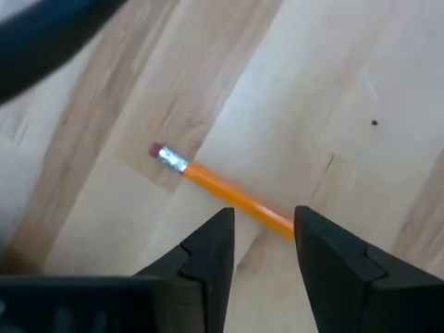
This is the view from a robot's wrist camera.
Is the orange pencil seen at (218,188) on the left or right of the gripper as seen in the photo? left
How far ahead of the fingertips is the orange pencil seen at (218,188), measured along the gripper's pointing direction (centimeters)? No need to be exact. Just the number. 3
